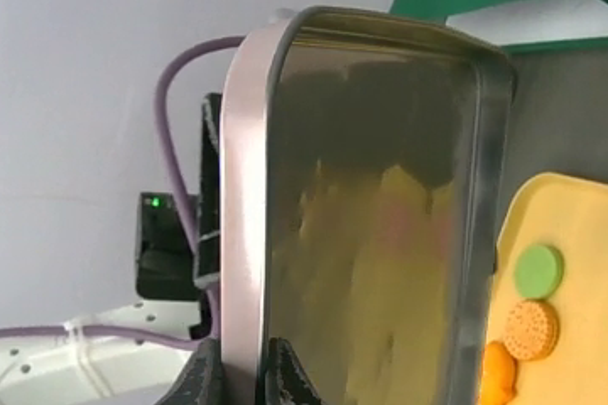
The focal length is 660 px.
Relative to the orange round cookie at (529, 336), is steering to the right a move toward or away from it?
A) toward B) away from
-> A)
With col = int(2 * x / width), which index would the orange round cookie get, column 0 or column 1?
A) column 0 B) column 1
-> B)
